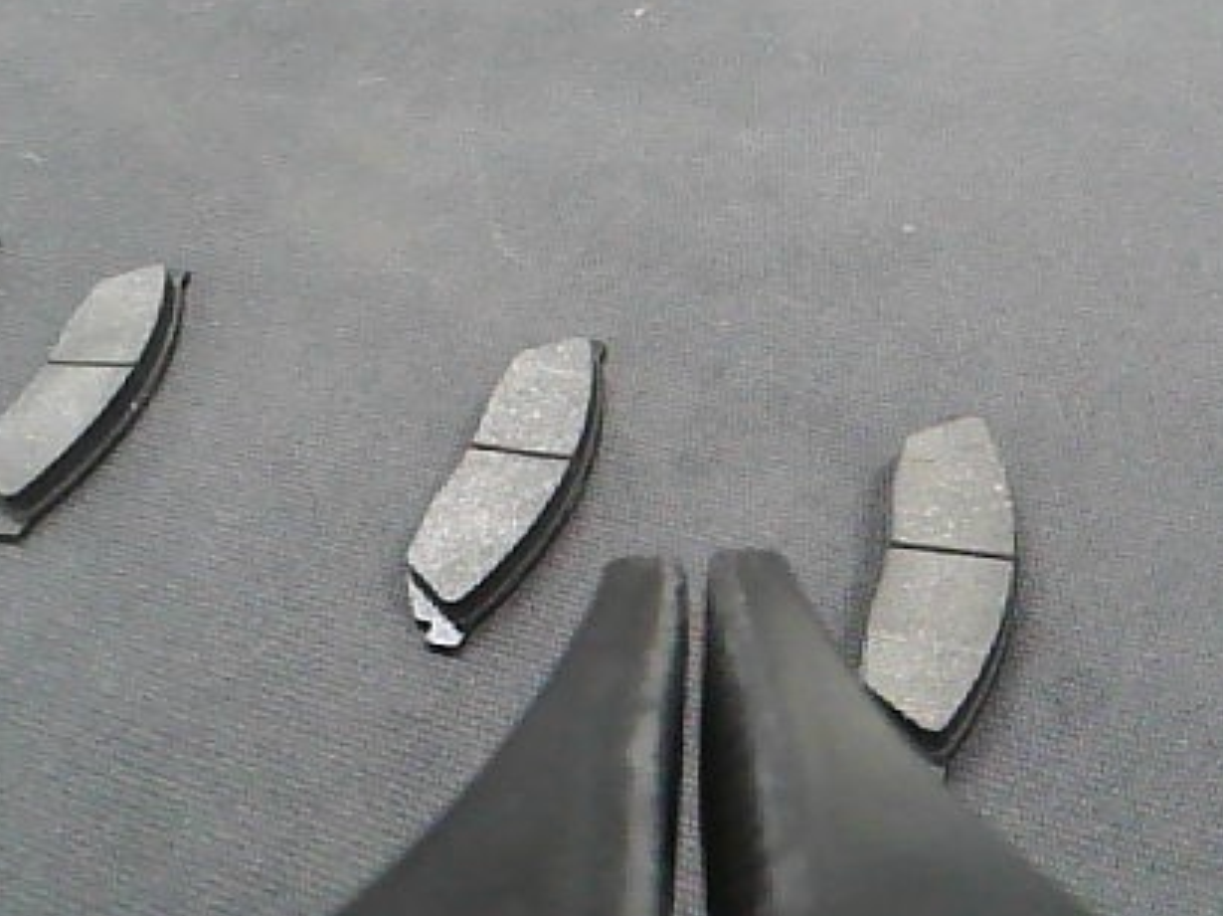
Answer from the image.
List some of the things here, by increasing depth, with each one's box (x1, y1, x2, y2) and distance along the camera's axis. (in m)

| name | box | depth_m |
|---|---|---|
| gray brake pad | [862, 418, 1017, 764] | 0.380 |
| gray brake pad | [409, 337, 606, 650] | 0.439 |

